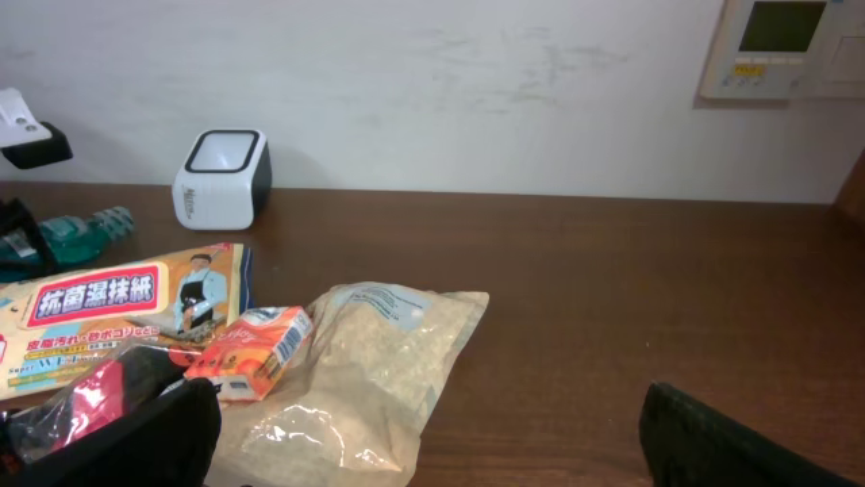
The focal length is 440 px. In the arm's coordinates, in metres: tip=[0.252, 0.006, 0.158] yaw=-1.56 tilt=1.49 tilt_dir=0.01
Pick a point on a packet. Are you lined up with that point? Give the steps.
Packet: pixel (245, 360)
Spot straight below the gripper: below the picture
Gap right in the picture ≈ -0.114 m
Gap up in the picture ≈ 0.137 m
Picture right, in the arm's axes = (cos(yaw), sin(yaw)) = (cos(-1.56), sin(-1.56)) = (0.011, -1.000)
Picture up, in the arm's axes = (-sin(yaw), cos(yaw)) = (1.000, 0.011)
Move = gap right × picture right + gap up × picture up = -0.114 × (0.011, -1.000) + 0.137 × (1.000, 0.011) = (0.136, 0.116) m
Goal = tip + move = (0.252, 0.006) + (0.136, 0.116) = (0.388, 0.122) m
Distance to move = √(0.136² + 0.116²) = 0.179 m
Lined up (within 0.02 m)? 0.179 ≥ 0.02, so no
